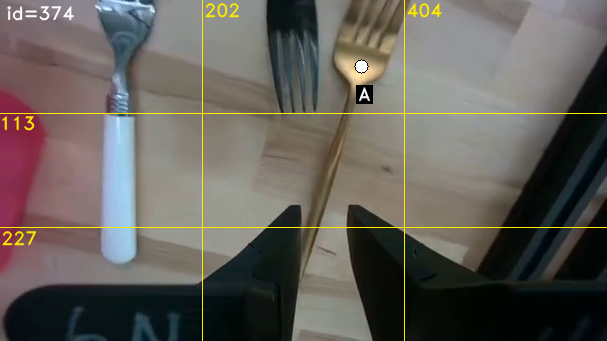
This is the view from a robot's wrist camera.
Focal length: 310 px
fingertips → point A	9 cm
